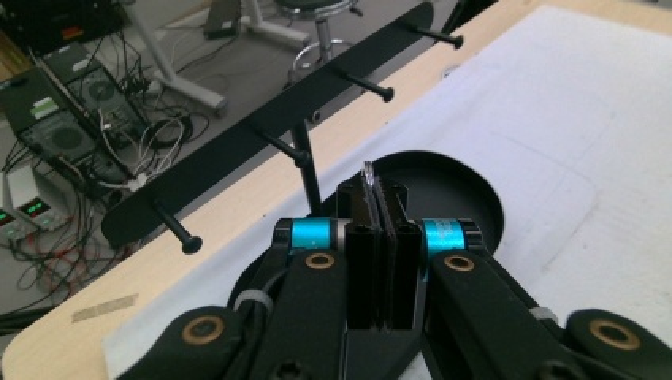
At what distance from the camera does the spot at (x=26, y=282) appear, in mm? 1156
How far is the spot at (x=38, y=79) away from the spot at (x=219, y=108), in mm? 619
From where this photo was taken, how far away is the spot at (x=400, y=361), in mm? 254
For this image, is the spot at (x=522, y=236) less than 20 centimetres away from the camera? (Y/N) N
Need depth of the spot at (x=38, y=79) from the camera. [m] 1.208
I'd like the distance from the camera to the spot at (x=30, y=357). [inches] 13.2
